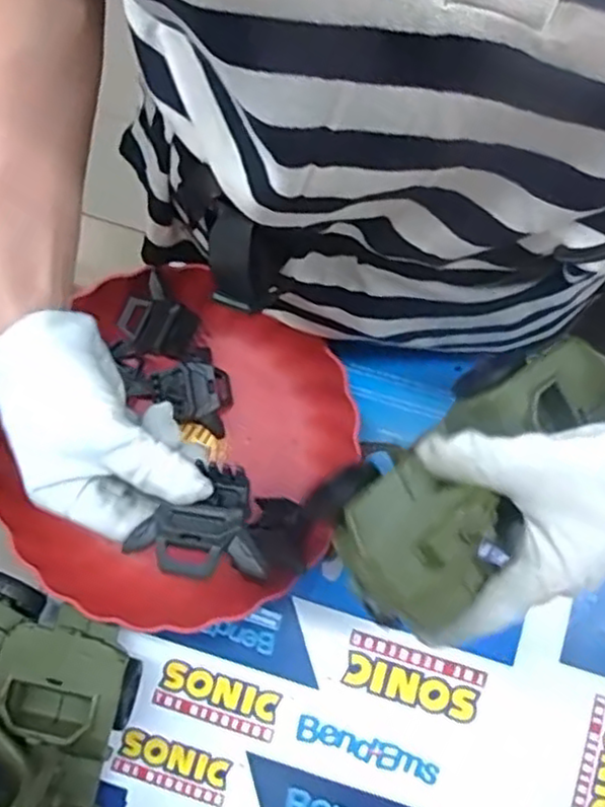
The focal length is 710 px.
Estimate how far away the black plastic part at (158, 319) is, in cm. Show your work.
Opposite edges: (134, 288), (188, 351)
Physical size ≈ 6.0 cm
Size in the image = √((188 − 134)² + (351 − 288)²) = 83 px
Depth = focal length × physical size ÷ size in the image = 710 × 6.0 ÷ 83 = 51.3 cm
